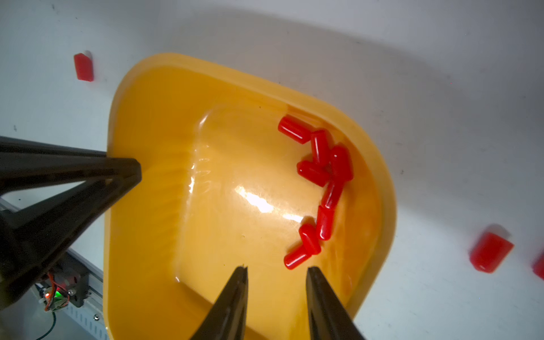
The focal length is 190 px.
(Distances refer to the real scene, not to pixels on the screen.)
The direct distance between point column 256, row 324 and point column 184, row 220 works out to 4.9 inches.
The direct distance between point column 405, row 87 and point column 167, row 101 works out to 6.3 inches.
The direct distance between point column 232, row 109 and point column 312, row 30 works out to 3.0 inches.
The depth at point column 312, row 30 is 5.0 inches.
